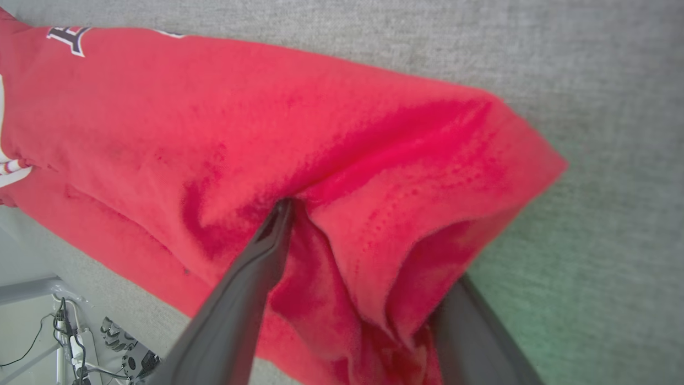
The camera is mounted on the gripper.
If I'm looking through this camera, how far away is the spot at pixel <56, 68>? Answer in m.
The camera is separated from the spot at pixel <56, 68> by 0.171 metres.
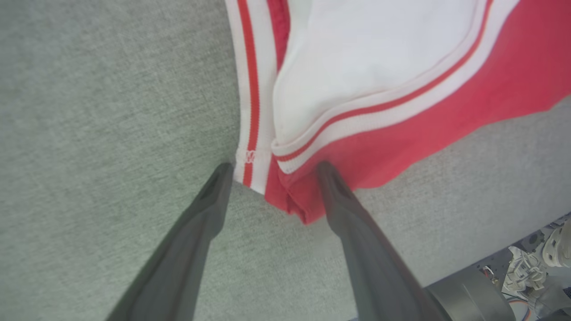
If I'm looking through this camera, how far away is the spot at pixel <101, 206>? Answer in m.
The camera is separated from the spot at pixel <101, 206> by 0.099 metres.
